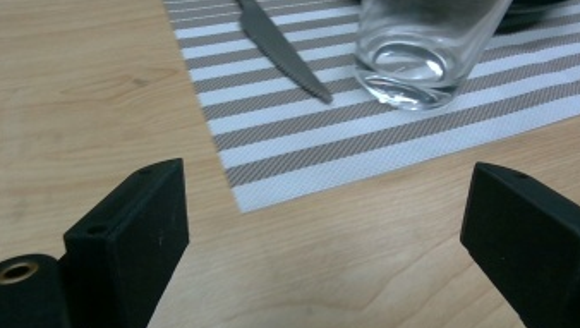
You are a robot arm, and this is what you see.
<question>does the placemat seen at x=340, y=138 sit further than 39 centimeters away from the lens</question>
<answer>No</answer>
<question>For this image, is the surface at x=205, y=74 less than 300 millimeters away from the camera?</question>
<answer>Yes</answer>
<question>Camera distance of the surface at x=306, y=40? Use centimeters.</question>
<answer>~24.7 centimeters</answer>
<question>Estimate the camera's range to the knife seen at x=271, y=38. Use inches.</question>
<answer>~9.5 inches</answer>
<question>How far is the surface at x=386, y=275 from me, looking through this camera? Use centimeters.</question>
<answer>~14.4 centimeters</answer>
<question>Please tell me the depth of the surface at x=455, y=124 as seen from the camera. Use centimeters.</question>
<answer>~20.2 centimeters</answer>
